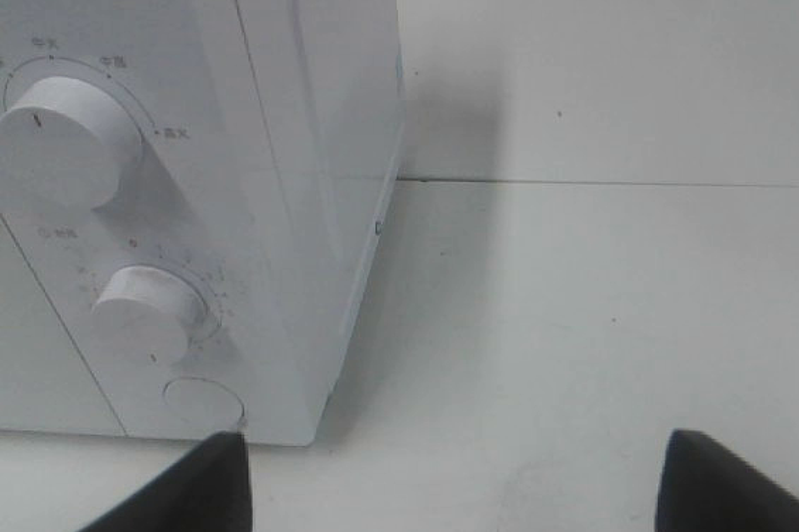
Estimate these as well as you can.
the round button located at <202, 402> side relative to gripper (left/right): left
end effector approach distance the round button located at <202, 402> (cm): 18.2
